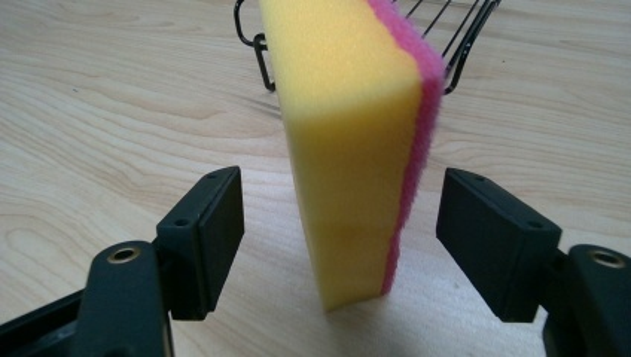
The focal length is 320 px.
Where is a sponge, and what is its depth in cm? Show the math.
Position in the image: (350, 140)
Edges: (290, 156), (431, 128)
Apparent size = sqrt((431 - 290)^2 + (156 - 128)^2) = 144 px
Physical size ≈ 2.8 cm
Distance from the camera = focal length * physical size / apparent size = 320 * 2.8 / 144 = 6.2 cm
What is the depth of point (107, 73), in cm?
27.7
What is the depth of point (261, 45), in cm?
20.6
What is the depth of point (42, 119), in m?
0.245
